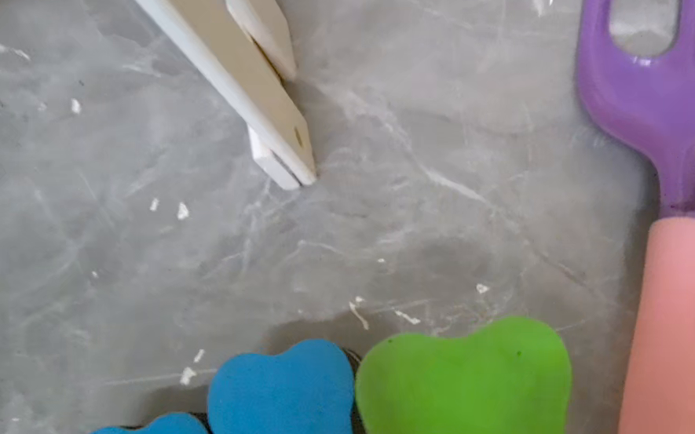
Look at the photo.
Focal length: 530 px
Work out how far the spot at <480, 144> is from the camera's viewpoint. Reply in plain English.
From the lens, the spot at <480, 144> is about 17.5 centimetres away.
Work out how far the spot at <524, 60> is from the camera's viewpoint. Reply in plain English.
From the lens, the spot at <524, 60> is about 17.9 centimetres away.
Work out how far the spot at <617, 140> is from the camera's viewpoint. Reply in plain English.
From the lens, the spot at <617, 140> is about 16.1 centimetres away.
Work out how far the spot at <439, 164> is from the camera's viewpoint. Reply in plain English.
From the lens, the spot at <439, 164> is about 17.6 centimetres away.
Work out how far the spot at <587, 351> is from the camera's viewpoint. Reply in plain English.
From the lens, the spot at <587, 351> is about 14.4 centimetres away.
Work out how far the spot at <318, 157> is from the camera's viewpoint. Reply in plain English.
From the lens, the spot at <318, 157> is about 18.9 centimetres away.
